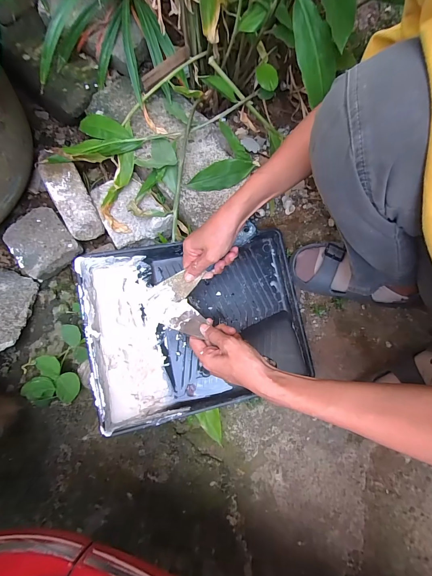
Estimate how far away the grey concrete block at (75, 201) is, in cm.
54.8
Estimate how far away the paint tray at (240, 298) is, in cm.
48.7
